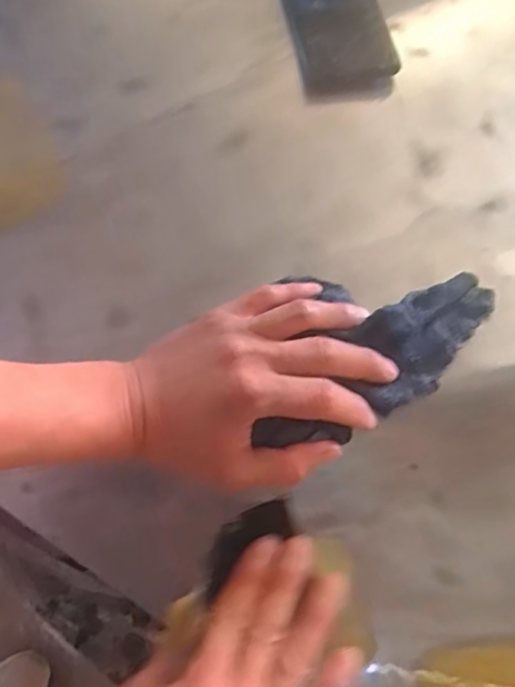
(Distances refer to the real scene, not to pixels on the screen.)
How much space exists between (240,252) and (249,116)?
0.117 meters

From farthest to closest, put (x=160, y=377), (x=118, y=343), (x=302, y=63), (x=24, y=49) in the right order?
(x=24, y=49) → (x=302, y=63) → (x=118, y=343) → (x=160, y=377)

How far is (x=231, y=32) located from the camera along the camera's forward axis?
487mm

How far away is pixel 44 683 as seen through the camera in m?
1.164

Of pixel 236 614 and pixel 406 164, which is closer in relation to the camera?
pixel 236 614

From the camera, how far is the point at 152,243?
42.4 centimetres

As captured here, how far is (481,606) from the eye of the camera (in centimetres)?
36.2

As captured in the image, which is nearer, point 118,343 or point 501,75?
point 118,343

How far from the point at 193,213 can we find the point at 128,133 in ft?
0.281

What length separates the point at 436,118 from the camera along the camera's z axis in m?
0.456

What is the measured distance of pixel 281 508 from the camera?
0.380 metres

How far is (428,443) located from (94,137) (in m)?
0.338

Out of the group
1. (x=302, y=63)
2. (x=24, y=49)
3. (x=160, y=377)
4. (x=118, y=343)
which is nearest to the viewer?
(x=160, y=377)

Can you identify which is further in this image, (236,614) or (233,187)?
(233,187)

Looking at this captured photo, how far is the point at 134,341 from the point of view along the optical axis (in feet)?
1.351

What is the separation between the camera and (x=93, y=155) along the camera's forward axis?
44.3 centimetres

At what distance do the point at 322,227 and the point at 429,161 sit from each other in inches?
4.17

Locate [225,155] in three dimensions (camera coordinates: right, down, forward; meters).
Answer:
(-0.025, -0.146, 0.440)

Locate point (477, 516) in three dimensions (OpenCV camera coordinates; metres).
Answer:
(0.141, 0.110, 0.373)

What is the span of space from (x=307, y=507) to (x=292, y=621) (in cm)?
6.6

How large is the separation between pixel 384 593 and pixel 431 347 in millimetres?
158

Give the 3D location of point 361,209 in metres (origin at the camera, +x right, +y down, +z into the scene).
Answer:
(0.079, -0.101, 0.429)

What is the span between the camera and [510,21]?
1.632 feet
